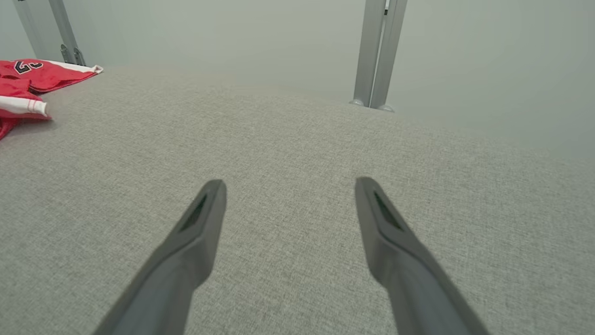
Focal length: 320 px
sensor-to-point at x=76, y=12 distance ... 98.8 cm.
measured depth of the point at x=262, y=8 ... 71.6 cm.
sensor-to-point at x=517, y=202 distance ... 26.2 cm.
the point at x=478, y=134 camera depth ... 36.6 cm.
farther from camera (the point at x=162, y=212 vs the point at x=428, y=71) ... The point at x=428, y=71.
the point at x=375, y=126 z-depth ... 36.8 cm.
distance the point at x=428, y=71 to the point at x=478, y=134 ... 31.6 cm.
